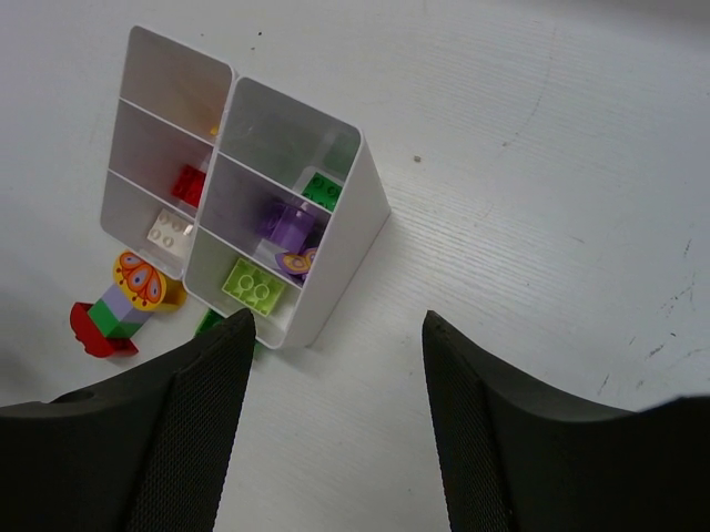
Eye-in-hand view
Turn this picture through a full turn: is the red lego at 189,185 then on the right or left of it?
left
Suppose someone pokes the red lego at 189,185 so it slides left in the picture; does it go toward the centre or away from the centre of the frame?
away from the centre
